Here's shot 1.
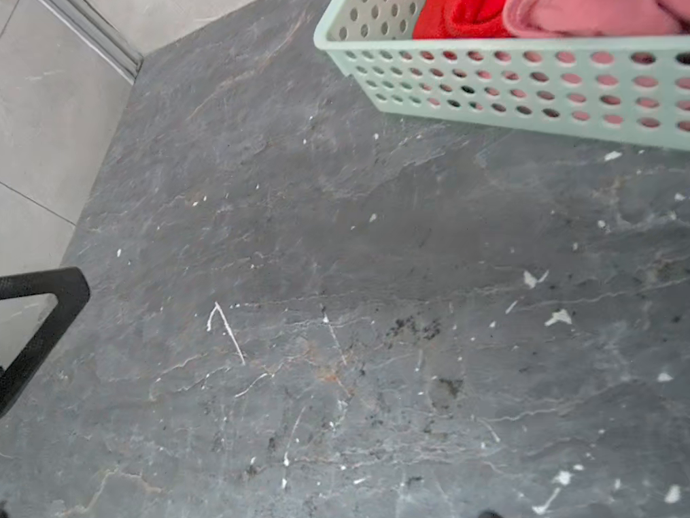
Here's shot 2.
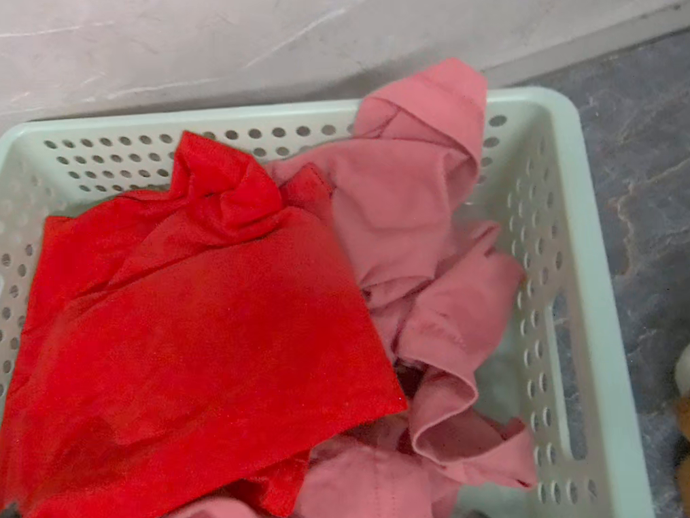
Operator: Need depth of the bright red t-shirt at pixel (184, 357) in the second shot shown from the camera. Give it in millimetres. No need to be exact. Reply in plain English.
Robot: Around 218 mm.
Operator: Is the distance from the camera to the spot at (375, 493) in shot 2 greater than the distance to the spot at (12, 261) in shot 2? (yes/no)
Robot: no
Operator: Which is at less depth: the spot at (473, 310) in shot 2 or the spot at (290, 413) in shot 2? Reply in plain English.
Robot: Closer: the spot at (290, 413) in shot 2
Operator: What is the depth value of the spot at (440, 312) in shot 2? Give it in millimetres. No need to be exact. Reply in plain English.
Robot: 242 mm or so.
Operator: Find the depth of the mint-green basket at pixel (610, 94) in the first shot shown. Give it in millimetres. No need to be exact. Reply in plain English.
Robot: Maybe 253 mm.
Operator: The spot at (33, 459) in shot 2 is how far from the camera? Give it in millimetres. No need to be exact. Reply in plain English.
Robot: About 205 mm.
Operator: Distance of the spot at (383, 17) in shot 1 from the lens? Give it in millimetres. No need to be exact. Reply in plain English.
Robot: 359 mm, roughly.
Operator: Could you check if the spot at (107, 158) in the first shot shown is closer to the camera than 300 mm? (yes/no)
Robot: no
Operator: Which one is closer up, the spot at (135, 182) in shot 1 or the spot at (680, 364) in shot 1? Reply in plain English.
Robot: The spot at (680, 364) in shot 1 is nearer.
